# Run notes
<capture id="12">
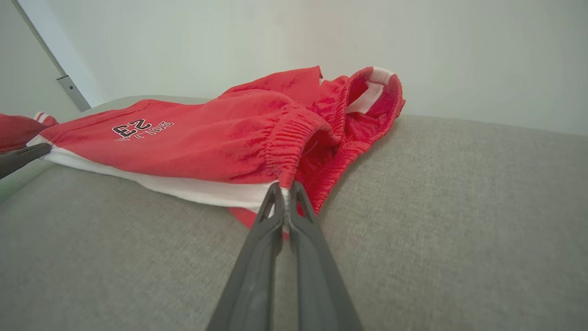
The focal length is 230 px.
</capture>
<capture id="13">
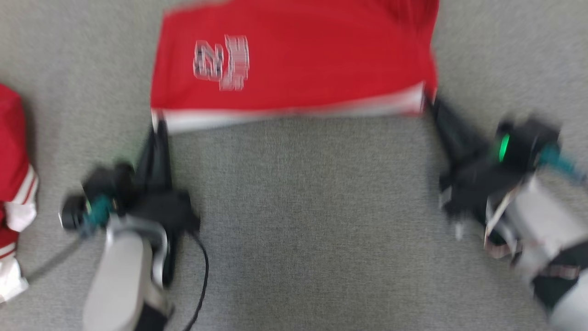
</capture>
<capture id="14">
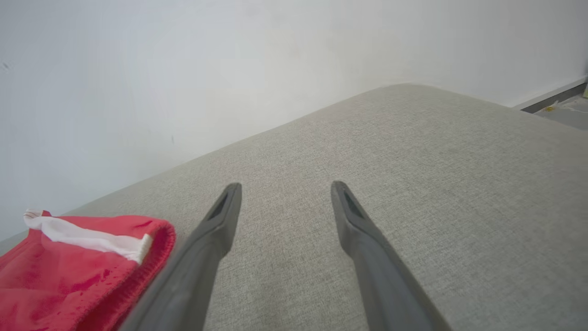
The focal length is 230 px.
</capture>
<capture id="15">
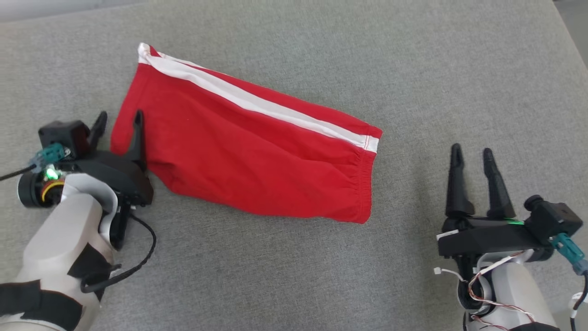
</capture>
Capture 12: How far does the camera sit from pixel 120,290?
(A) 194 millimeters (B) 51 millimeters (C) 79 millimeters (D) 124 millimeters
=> D
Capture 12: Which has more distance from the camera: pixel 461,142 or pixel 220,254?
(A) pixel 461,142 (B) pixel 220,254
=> A
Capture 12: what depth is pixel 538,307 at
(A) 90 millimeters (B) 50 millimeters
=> A
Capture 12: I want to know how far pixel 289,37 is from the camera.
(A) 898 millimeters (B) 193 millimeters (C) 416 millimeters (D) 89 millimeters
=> C
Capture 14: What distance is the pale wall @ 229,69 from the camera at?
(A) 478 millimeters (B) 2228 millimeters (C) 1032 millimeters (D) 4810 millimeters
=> A
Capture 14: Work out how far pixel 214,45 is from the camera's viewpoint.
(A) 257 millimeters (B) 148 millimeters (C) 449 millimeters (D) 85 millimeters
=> C
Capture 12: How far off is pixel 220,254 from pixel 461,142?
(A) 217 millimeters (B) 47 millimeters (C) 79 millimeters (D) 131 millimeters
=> A
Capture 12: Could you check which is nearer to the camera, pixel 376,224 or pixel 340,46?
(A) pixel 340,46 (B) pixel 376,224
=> B
